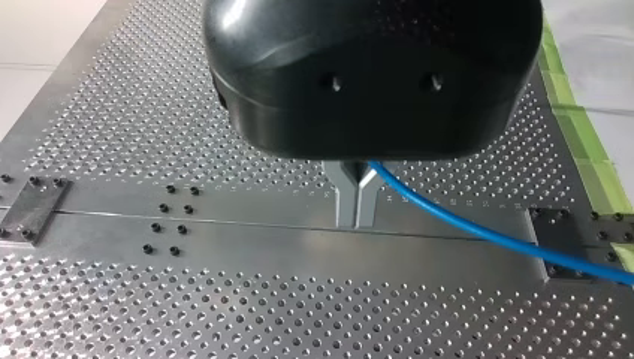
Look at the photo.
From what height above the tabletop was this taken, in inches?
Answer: 17.3 inches
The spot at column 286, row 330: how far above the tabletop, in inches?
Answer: 0.0 inches
